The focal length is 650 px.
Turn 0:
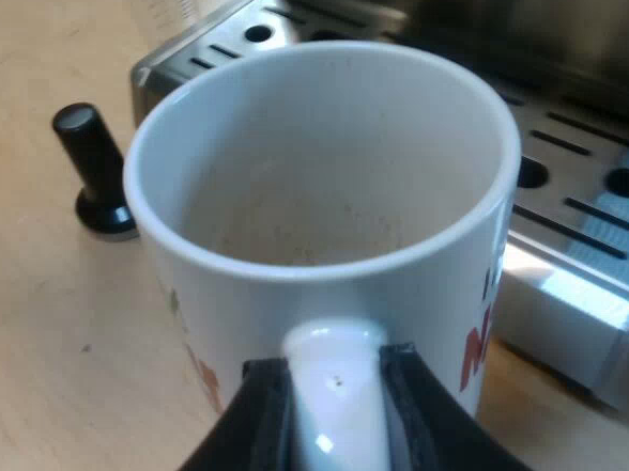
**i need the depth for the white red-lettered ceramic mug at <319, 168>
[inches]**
7.2 in.

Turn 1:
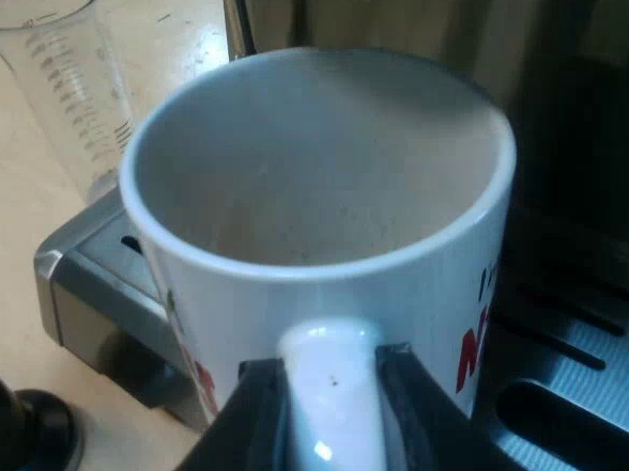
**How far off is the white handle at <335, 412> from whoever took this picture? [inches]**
3.9 in.

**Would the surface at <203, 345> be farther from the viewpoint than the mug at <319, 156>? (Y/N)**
N.

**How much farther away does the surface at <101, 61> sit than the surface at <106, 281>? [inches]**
2.0 in.

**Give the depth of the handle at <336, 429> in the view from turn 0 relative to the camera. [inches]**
3.8 in.

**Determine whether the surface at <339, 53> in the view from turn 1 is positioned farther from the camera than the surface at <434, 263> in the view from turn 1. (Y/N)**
Y.

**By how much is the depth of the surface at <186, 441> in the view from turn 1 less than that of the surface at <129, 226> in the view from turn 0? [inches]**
4.3 in.

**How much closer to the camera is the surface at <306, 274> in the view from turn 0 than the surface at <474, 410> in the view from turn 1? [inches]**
3.3 in.

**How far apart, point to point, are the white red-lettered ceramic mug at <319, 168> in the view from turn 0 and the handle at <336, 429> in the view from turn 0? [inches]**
3.9 in.

